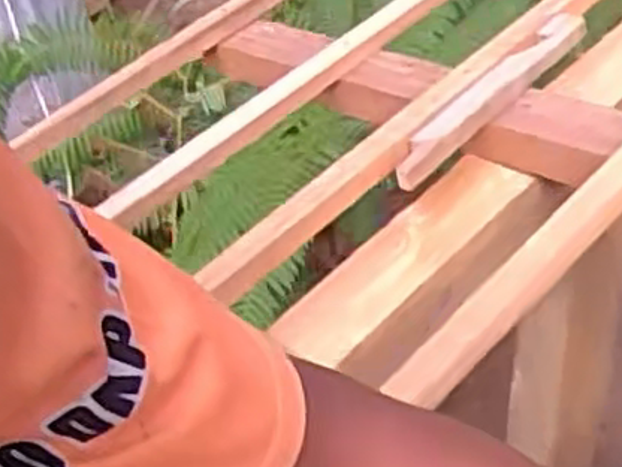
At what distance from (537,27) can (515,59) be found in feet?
0.186

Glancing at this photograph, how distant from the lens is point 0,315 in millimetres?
269

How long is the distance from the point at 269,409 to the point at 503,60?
637 mm

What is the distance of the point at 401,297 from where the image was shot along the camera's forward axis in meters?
0.859

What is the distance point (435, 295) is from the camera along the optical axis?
0.890m

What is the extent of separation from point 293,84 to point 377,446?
635mm

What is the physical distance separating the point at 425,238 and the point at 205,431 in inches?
22.34

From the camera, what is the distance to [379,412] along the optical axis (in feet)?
1.403

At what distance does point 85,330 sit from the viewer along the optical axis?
292mm

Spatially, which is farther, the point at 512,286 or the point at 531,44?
the point at 531,44

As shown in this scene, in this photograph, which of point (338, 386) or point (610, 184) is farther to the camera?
point (610, 184)

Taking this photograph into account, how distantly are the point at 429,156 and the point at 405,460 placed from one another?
48.1 cm

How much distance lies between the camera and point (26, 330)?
276 millimetres

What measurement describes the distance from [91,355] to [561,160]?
26.10 inches

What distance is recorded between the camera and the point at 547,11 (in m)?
0.990

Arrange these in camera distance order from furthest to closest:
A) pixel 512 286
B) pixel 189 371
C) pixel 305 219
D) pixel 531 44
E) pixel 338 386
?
pixel 531 44 > pixel 305 219 > pixel 512 286 > pixel 338 386 > pixel 189 371

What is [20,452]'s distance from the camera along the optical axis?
0.308 m

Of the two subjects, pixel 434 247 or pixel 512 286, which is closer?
pixel 512 286

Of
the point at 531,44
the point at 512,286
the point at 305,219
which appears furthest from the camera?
the point at 531,44

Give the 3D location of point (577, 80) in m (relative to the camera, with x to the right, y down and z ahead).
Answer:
(0.277, -0.159, 1.043)

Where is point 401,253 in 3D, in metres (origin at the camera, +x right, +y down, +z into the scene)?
(0.078, 0.017, 0.876)

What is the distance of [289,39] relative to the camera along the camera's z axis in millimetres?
1156

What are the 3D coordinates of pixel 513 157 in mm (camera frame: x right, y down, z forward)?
(183, -68, 911)
